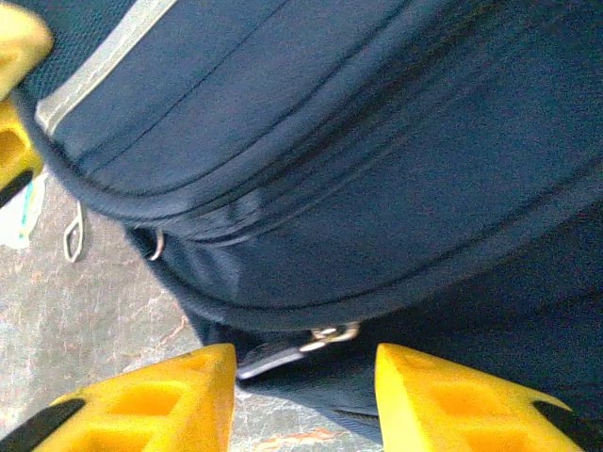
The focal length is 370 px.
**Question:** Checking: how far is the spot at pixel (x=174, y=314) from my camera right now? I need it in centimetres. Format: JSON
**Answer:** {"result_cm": 27.7}

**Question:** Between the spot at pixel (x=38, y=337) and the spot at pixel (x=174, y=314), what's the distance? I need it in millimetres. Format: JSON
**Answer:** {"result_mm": 224}

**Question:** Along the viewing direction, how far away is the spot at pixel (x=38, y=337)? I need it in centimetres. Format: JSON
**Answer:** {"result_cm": 38.9}

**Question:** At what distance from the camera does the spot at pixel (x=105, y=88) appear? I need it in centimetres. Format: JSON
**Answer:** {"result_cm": 9.4}

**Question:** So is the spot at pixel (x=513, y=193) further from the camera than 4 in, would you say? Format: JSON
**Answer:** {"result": false}

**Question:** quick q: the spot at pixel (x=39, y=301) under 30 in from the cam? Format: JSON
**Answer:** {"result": true}

